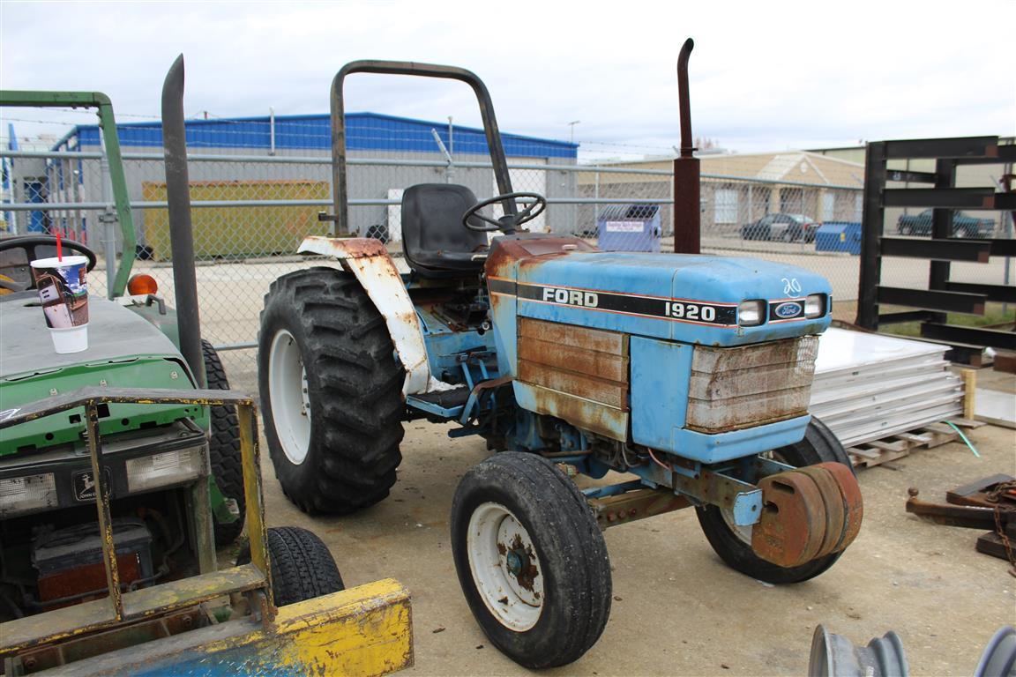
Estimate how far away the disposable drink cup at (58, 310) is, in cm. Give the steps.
Edge pixels: (57, 256), (66, 354)
True span: about 27.8 cm
Span in pixels = sqrt((66 - 57)^2 + (354 - 256)^2) = 98 px
Focal length: about 810 px
Distance from the camera = focal length * true span / span in pixels = 810 * 27.8 / 98 = 229.8 cm
